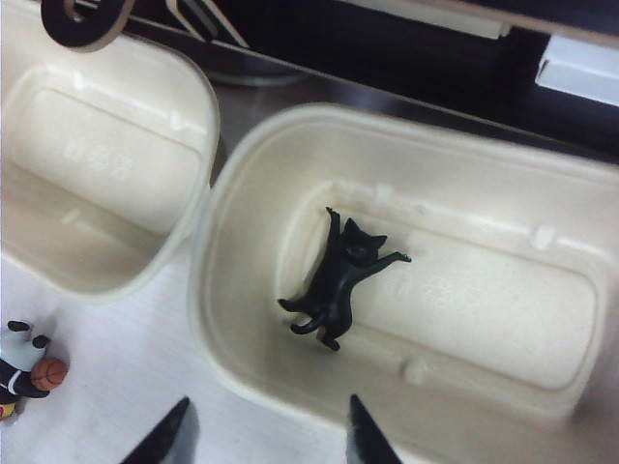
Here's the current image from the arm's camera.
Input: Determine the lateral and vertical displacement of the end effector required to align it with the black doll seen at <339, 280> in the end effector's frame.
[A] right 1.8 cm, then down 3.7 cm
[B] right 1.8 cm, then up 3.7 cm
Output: A
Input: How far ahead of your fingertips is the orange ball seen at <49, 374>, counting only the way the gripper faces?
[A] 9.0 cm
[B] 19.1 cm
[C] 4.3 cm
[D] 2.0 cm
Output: A
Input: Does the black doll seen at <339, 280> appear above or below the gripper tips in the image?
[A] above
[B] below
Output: A
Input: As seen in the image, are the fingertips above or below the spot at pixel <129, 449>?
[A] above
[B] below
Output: A
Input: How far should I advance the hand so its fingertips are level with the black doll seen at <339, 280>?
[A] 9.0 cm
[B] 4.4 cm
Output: A
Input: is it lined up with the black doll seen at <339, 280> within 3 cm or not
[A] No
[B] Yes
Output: A
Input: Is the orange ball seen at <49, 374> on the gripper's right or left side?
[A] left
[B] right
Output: A
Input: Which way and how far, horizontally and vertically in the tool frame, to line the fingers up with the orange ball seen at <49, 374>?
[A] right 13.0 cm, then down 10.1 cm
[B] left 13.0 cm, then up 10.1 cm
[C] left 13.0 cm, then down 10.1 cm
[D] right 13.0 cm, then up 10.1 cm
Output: C
